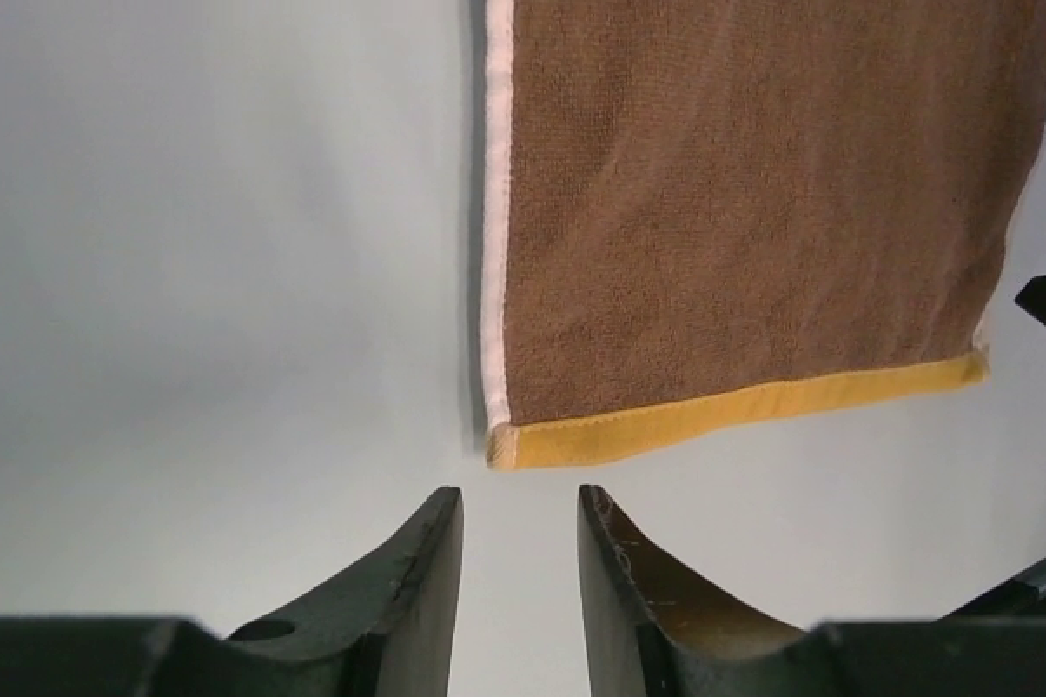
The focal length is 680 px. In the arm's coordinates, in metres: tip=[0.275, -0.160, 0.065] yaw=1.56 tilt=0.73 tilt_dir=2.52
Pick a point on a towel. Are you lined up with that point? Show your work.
Towel: at (746, 209)
Going straight down, the gripper lands at: (428, 430)
Offset right in the image: about 0.109 m
Offset up in the image: about 0.061 m
Image right, in the arm's axes = (cos(yaw), sin(yaw)) = (cos(1.56), sin(1.56)) = (0.011, 1.000)
Image up, in the arm's axes = (-sin(yaw), cos(yaw)) = (-1.000, 0.011)
Move = offset right * image right + offset up * image up = 0.109 * (0.011, 1.000) + 0.061 * (-1.000, 0.011) = (-0.060, 0.110) m
Target = tip + move = (0.275, -0.160) + (-0.060, 0.110) = (0.215, -0.050) m
Length of the move = sqrt((-0.060)^2 + 0.110^2) = 0.125 m
Lined up (within 0.02 m)? 0.125 >= 0.02, so no
